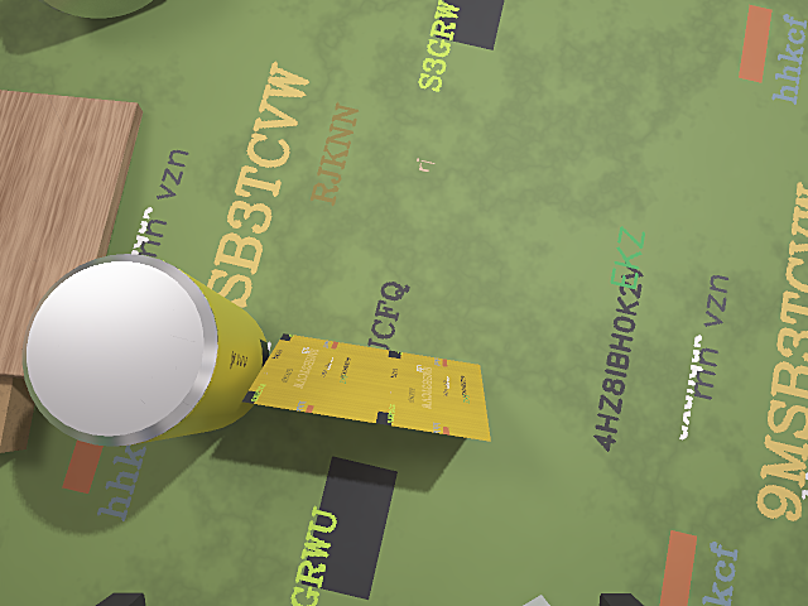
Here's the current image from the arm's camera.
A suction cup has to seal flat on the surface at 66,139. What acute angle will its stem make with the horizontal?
about 81 deg
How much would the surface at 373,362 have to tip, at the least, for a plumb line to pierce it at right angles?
about 60 deg
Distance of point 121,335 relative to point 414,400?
about 5.3 inches
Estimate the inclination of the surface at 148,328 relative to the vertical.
about 90 deg
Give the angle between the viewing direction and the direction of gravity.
about 9 deg
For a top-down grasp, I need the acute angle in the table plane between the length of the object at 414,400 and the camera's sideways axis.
about 9 deg
